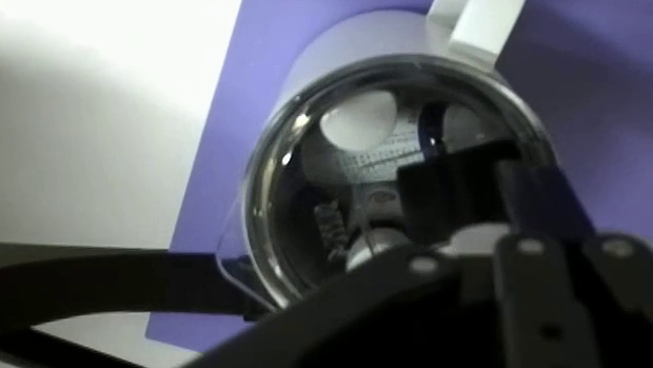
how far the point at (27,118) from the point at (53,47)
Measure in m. 0.030 m
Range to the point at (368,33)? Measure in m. 0.233 m
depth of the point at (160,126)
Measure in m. 0.304 m
